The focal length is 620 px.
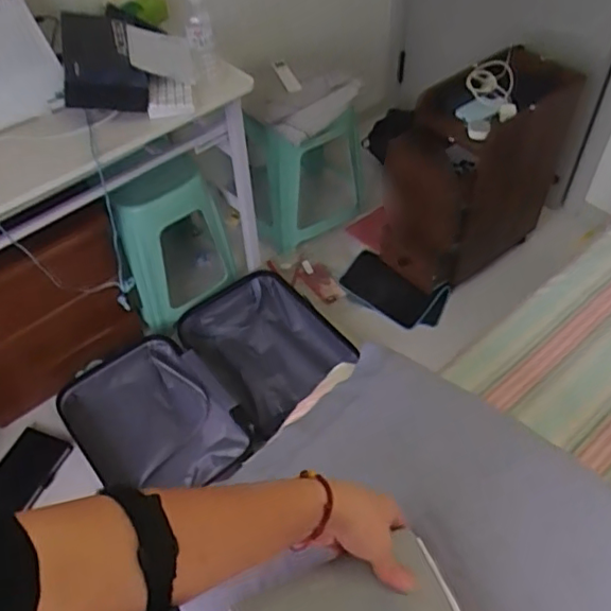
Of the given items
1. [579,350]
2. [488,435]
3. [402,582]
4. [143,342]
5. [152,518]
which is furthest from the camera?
[143,342]

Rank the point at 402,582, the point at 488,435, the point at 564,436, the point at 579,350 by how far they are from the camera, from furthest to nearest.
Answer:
the point at 579,350 → the point at 564,436 → the point at 488,435 → the point at 402,582

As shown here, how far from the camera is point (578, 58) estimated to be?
177.4 cm

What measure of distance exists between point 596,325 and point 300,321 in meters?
0.909

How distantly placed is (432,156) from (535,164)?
29.9 cm

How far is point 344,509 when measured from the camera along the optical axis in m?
0.532

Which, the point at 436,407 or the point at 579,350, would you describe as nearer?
the point at 436,407

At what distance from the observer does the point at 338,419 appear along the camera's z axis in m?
0.808

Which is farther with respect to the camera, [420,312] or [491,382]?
[420,312]

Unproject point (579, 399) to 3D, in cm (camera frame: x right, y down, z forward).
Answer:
(48.7, 16.7, 110.6)

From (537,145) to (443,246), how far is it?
0.370 m

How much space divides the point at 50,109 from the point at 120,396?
798mm

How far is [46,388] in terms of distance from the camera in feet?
5.553

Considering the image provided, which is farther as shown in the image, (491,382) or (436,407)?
(491,382)

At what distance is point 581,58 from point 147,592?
1.850m

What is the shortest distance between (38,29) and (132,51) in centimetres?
20.4

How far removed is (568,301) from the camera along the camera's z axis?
4.093 feet

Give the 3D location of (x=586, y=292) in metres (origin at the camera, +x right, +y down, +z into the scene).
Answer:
(0.568, -0.027, 1.261)

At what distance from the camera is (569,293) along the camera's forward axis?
126.1 centimetres

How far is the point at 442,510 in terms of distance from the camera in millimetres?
713

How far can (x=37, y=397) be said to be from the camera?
5.491 ft

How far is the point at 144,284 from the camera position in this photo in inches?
68.16

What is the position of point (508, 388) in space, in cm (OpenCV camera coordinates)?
(36.6, 15.0, 112.3)
